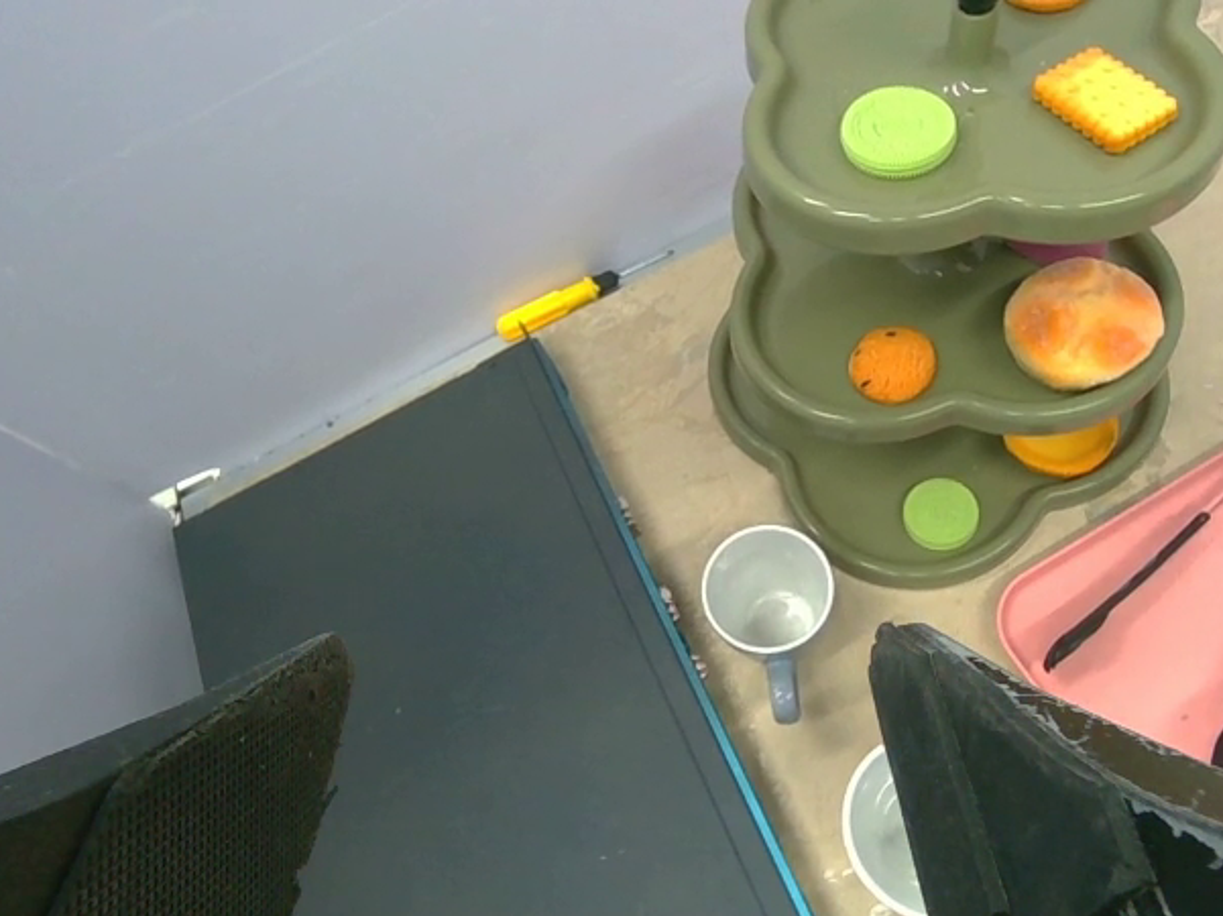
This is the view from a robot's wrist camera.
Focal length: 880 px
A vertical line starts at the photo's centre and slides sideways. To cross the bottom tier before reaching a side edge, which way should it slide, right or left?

right

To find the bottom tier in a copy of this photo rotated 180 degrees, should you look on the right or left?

left

